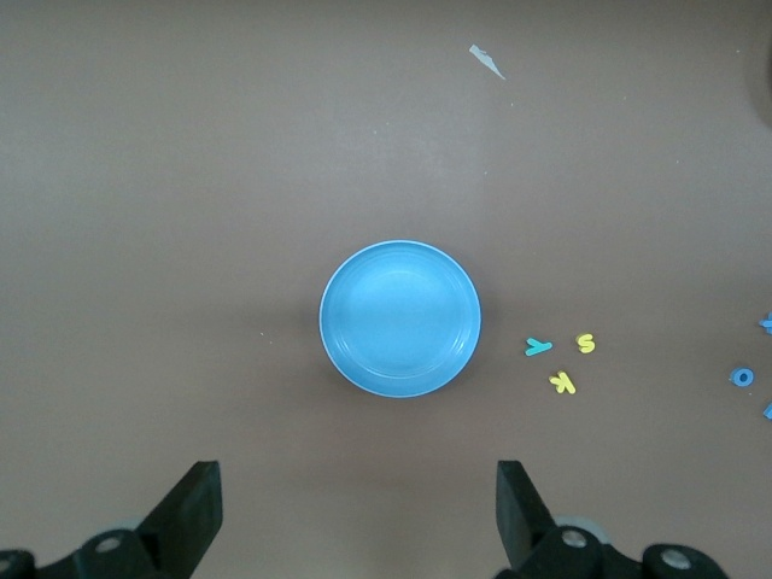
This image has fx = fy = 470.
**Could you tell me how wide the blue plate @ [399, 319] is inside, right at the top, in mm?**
Approximately 186 mm

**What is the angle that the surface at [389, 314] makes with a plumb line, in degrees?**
Approximately 89°

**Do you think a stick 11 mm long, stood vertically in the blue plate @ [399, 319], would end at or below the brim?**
Yes

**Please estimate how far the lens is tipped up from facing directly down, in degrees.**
Approximately 9°

